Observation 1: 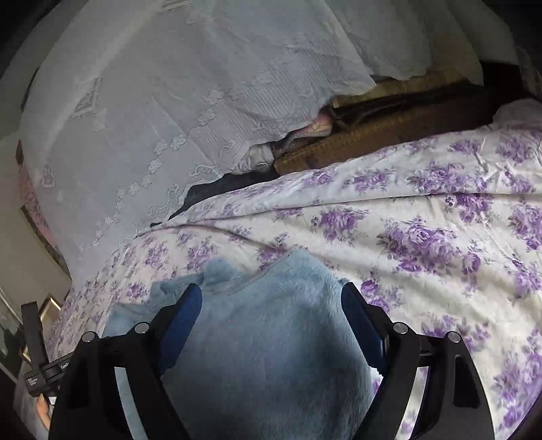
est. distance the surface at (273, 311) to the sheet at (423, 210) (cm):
17.8
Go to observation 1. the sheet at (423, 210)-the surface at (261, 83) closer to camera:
sheet at (423, 210)
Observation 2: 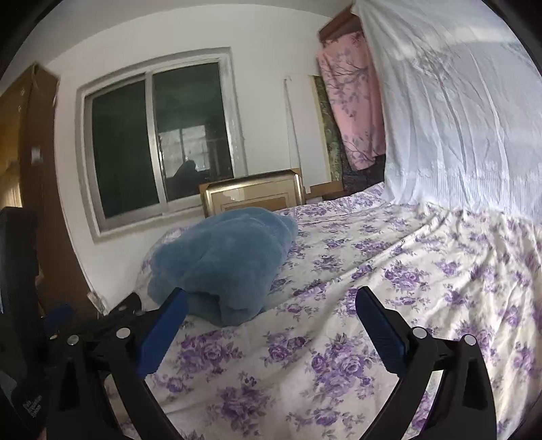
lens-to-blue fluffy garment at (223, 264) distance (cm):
24.8
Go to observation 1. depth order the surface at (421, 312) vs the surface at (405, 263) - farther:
surface at (405, 263)
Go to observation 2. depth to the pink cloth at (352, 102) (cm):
103.8
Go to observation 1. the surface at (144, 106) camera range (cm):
43.1
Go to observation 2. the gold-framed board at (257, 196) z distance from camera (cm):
128.9
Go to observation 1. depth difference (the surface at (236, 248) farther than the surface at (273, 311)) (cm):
14.1
